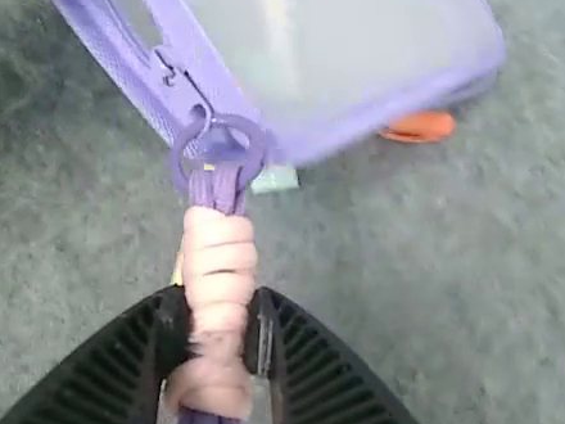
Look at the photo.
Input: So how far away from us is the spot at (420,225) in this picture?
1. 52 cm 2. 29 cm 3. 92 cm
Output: 2
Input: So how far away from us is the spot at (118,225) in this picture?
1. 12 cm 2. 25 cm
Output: 2
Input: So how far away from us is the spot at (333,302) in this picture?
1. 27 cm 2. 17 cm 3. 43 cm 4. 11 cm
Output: 1
